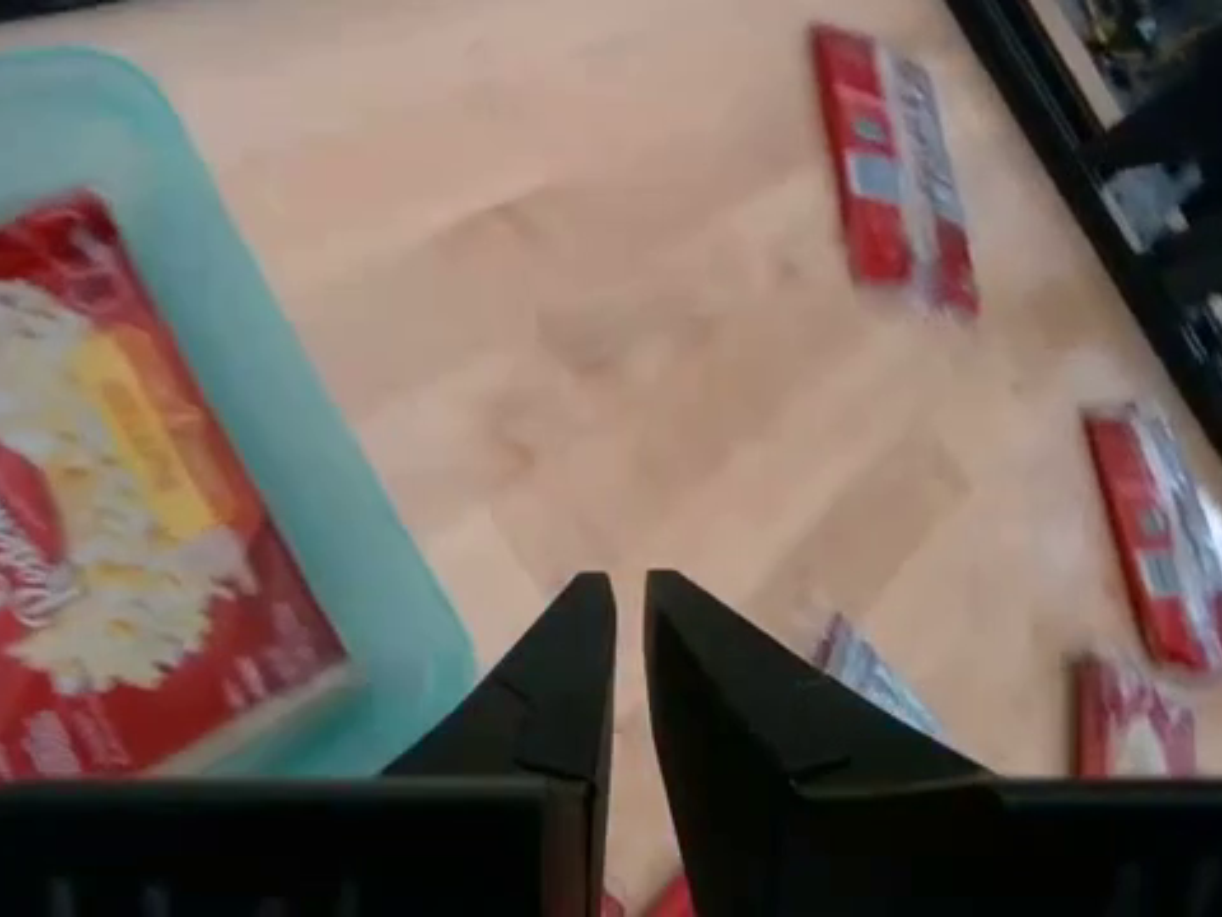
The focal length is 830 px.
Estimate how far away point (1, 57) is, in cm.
18.4
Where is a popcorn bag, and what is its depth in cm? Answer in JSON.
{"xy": [26, 564], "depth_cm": 20.5}
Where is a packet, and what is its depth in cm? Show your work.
Pixel: (1146, 485)
Edge pixels: (1123, 405), (1203, 674)
Apparent size = √((1203 − 1123)² + (674 − 405)²) = 281 px
True size ≈ 16.7 cm
Depth = focal length × true size ÷ apparent size = 830 × 16.7 ÷ 281 = 49.3 cm
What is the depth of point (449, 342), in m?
0.30
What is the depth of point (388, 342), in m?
0.29
